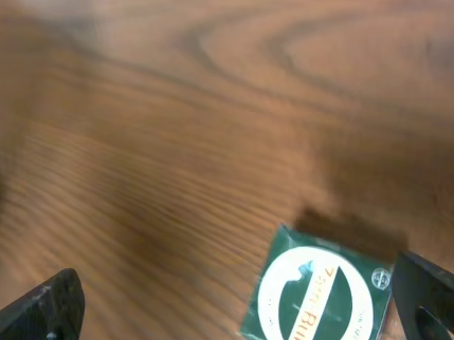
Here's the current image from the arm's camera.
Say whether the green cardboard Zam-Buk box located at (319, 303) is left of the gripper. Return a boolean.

false

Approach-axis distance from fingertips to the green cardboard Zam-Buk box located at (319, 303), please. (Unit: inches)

2.0

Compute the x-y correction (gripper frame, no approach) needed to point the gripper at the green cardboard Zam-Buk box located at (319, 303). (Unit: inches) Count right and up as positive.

(1.8, -2.3)

